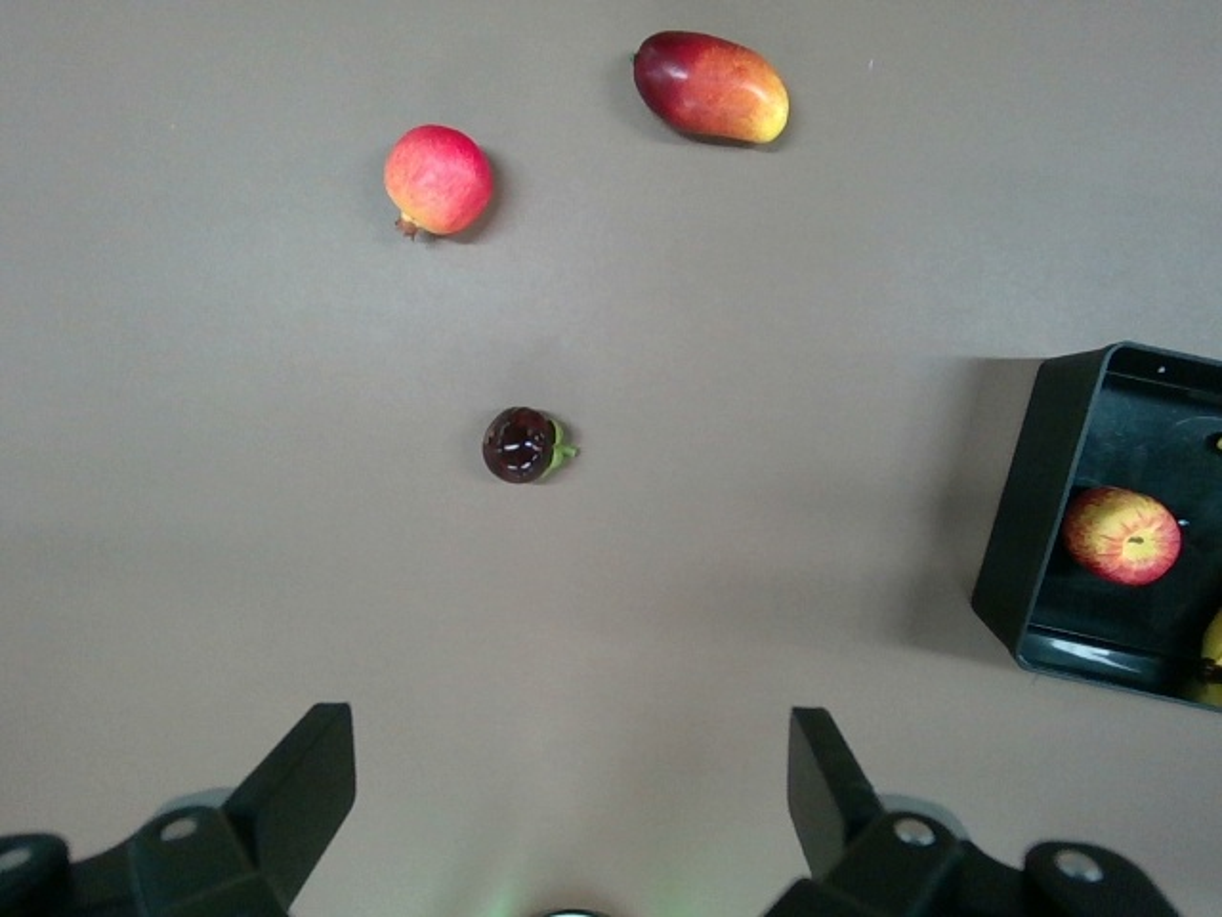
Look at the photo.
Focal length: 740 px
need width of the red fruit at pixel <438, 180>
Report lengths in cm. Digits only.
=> 8.2
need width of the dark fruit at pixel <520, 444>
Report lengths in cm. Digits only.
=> 7.0
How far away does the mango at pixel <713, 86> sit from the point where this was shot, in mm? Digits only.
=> 532
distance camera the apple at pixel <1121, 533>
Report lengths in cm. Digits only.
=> 54.7
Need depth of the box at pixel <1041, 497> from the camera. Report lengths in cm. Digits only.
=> 54.4
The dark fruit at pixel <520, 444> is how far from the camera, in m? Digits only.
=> 0.582
